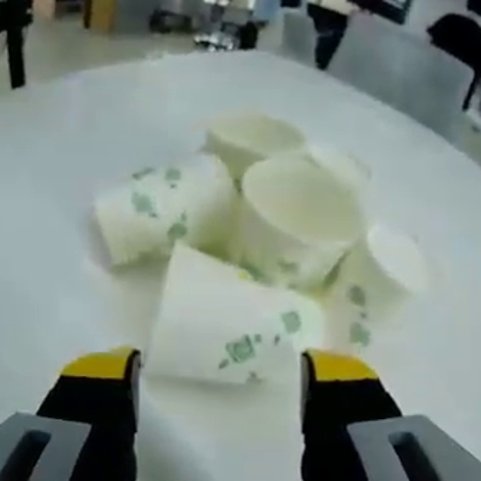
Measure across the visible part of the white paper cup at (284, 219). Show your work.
True size ≈ 6.3 cm
Opposite edges: (242, 191), (340, 257)
Size in the image = √((340 − 242)² + (257 − 191)²) = 118 px
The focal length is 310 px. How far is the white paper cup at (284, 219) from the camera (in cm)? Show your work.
Distance = focal length × true size ÷ size in the image = 310 × 6.3 ÷ 118 = 16.6 cm
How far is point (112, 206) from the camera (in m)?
0.174
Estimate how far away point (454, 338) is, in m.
0.200
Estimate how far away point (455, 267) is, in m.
0.274
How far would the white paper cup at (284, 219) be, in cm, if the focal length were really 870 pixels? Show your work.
Distance = focal length × true size ÷ size in the image = 870 × 6.3 ÷ 118 = 46.4 cm
